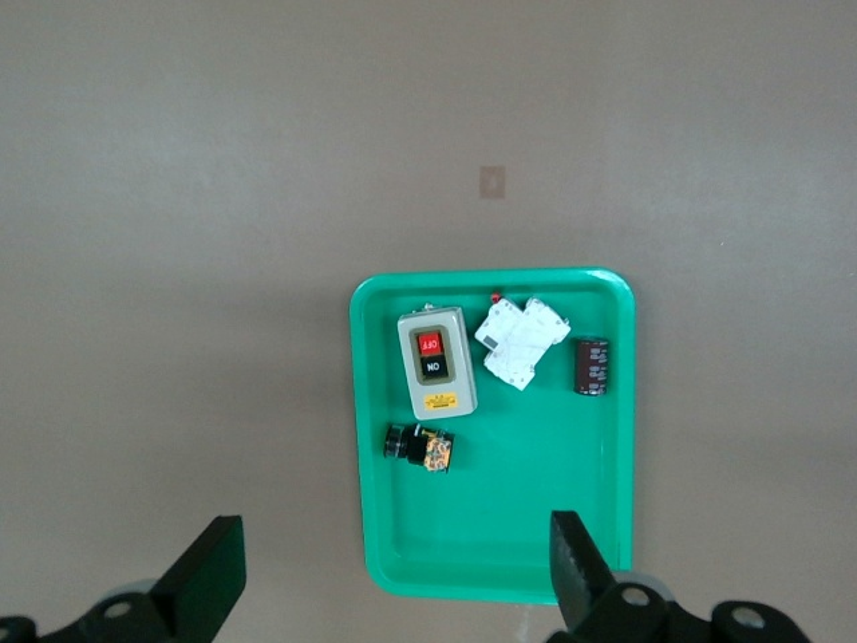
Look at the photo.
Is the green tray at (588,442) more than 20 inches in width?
No.
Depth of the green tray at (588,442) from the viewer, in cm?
It's roughly 50.3 centimeters from the lens.
